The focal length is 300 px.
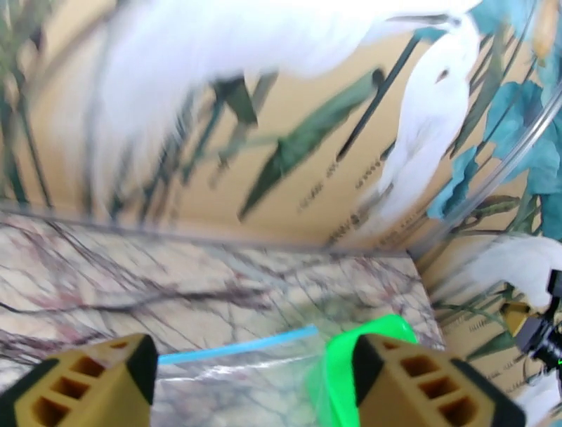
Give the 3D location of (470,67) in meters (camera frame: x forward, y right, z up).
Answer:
(0.362, 0.367, 0.250)

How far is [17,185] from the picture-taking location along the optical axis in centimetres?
35.3

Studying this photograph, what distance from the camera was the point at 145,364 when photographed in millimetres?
78

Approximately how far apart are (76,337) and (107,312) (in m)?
0.065

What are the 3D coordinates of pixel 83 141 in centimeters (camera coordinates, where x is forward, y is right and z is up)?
(33.5, -24.0, 9.2)

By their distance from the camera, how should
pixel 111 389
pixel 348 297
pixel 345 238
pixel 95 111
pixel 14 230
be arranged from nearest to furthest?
pixel 111 389
pixel 95 111
pixel 14 230
pixel 348 297
pixel 345 238

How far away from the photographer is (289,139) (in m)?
0.422

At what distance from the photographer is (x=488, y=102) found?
0.434 meters

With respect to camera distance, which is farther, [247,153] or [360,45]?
[247,153]

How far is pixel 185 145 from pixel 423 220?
0.700 m

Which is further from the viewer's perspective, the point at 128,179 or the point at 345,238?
the point at 345,238

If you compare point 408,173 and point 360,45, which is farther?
point 408,173

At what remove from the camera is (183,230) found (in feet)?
1.703

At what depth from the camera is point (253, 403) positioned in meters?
0.371

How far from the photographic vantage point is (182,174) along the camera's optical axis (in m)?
0.432

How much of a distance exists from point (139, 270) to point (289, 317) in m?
0.273

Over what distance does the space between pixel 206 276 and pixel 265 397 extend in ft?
0.741

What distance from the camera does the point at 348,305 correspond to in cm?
59.1

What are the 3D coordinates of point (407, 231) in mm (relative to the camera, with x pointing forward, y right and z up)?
(786, 427, -63)

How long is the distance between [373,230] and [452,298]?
1.339 ft

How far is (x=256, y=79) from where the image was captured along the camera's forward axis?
0.332 meters

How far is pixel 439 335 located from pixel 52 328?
93.0cm

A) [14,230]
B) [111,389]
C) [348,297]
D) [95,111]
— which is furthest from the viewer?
[348,297]
